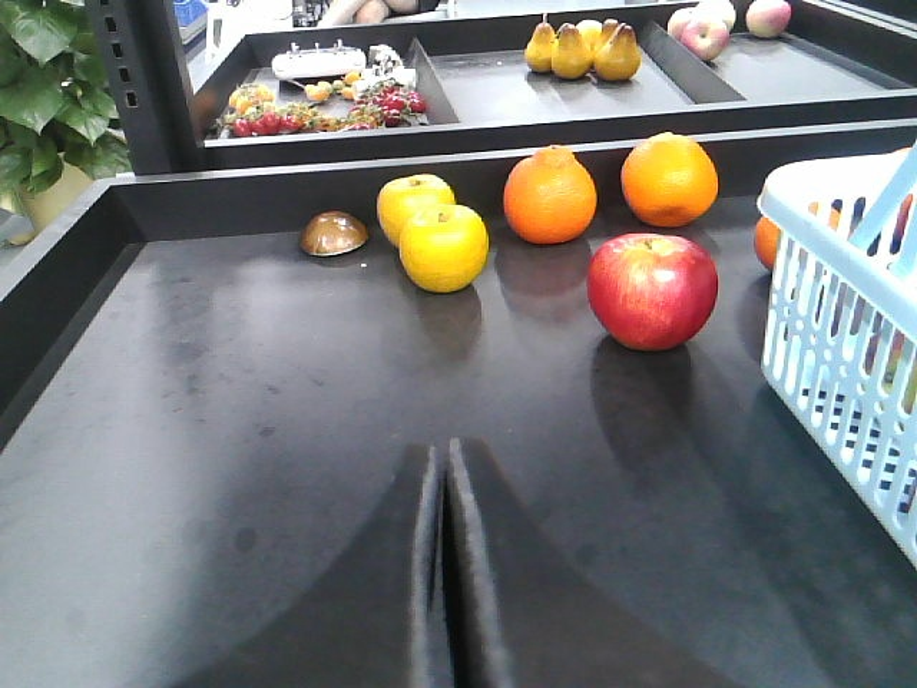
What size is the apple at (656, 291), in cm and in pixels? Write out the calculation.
Real size ≈ 9.4 cm
Endpoints: (588, 291), (717, 291)
Apparent size = 717 - 588 = 129 px
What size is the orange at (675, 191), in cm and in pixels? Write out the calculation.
Real size ≈ 9.5 cm
Endpoints: (643, 142), (694, 220)
Apparent size = √((694 - 643)² + (220 - 142)²) = 93 px
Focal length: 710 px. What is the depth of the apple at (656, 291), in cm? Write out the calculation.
Depth = focal length · real size / apparent size = 710 · 9.4 / 129 = 51.7 cm
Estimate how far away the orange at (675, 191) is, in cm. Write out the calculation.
Depth = focal length · real size / apparent size = 710 · 9.5 / 93 = 72.5 cm
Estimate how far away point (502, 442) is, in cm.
48.0
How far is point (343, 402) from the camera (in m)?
0.527
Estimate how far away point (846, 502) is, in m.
0.420
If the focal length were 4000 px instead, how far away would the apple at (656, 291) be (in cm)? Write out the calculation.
Depth = focal length · real size / apparent size = 4000 · 9.4 / 129 = 291.5 cm
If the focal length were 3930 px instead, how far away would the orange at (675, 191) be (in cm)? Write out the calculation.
Depth = focal length · real size / apparent size = 3930 · 9.5 / 93 = 401.5 cm
